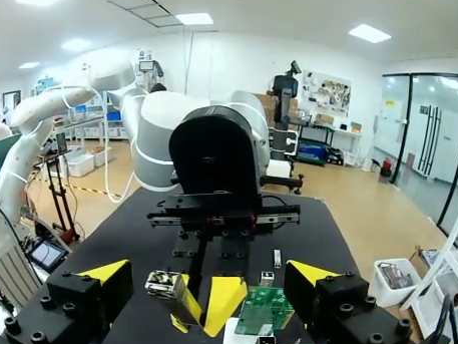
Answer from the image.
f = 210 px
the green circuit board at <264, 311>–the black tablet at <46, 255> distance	1156 mm
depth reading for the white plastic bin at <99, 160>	2939 mm
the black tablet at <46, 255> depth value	826 mm
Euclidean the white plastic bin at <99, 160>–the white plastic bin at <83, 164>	360 mm
